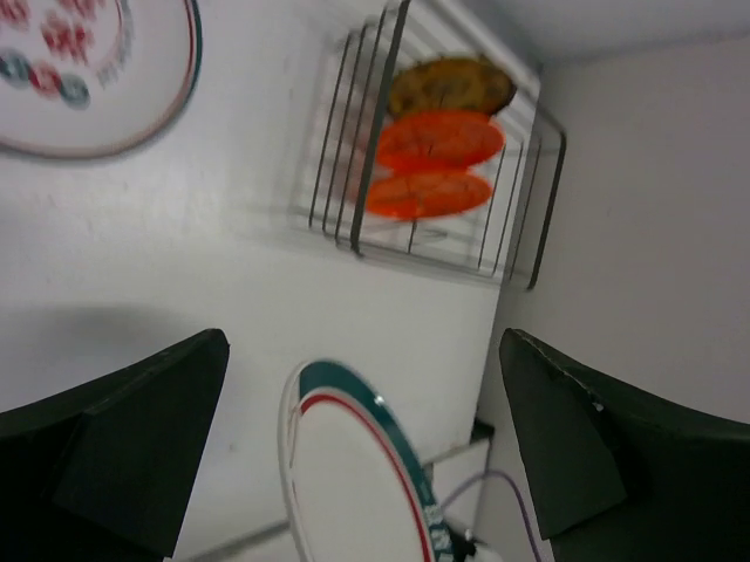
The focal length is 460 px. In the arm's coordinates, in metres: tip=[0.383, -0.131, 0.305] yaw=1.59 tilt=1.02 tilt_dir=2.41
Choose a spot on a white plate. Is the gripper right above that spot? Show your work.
White plate: at (97, 73)
Going straight down, the gripper lands at: (83, 255)
Offset right in the image ≈ 0.021 m
Offset up in the image ≈ 0.131 m
Image right, in the arm's axes = (cos(yaw), sin(yaw)) = (cos(1.59), sin(1.59)) = (-0.019, 1.000)
Image up, in the arm's axes = (-sin(yaw), cos(yaw)) = (-1.000, -0.019)
Move = offset right × image right + offset up × image up = 0.021 × (-0.019, 1.000) + 0.131 × (-1.000, -0.019) = (-0.131, 0.019) m
Goal = tip + move = (0.383, -0.131) + (-0.131, 0.019) = (0.252, -0.112) m
Length of the move = √((-0.131)² + 0.019²) = 0.132 m
Lined up (within 0.02 m)? 0.132 ≥ 0.02, so no
